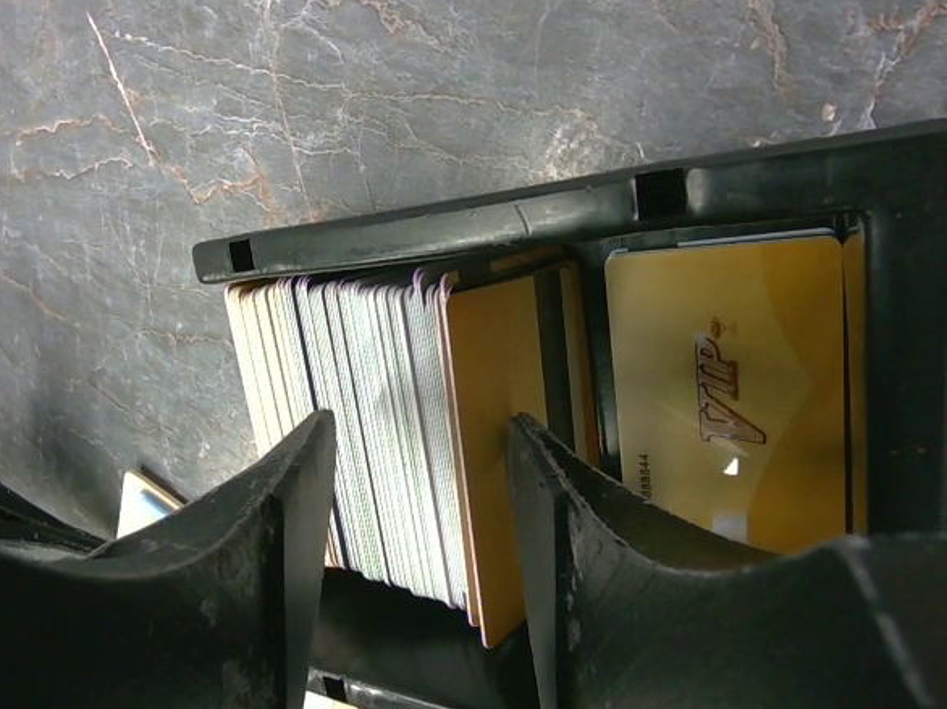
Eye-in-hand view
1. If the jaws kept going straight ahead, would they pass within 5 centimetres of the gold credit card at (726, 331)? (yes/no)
No
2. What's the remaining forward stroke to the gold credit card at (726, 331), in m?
0.022
